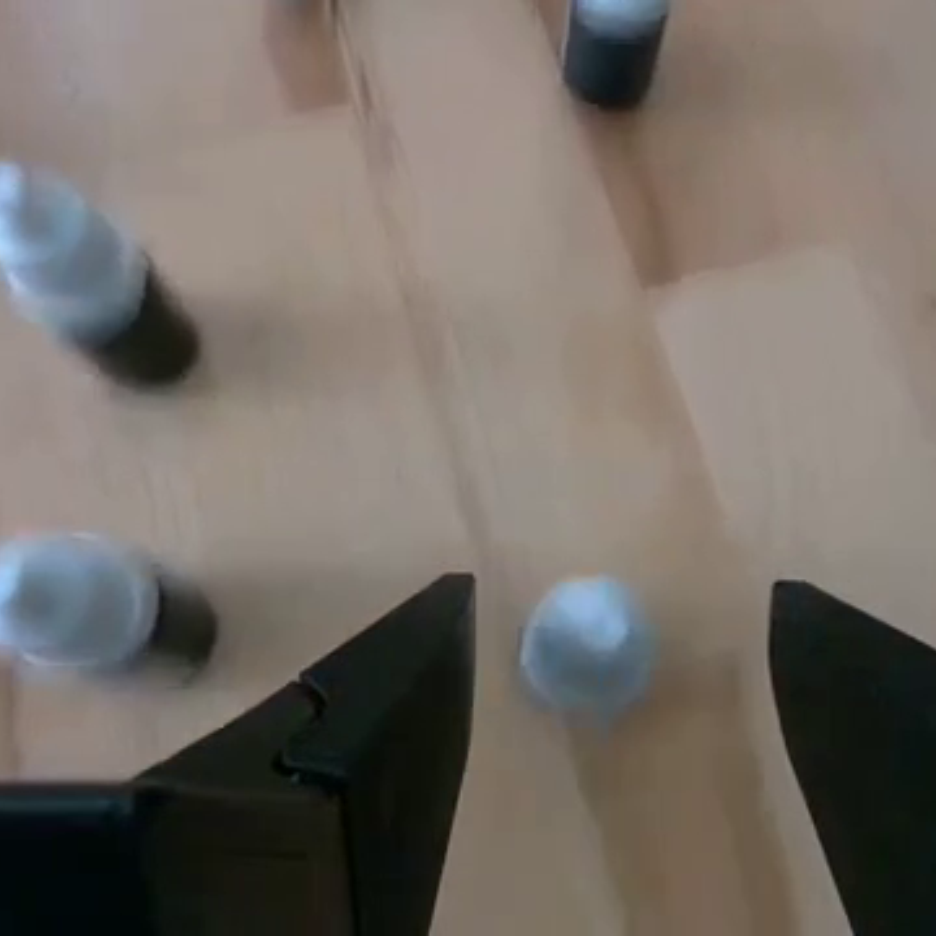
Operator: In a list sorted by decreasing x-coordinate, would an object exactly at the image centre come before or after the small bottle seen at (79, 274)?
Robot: Before
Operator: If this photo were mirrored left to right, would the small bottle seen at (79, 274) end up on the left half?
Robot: No
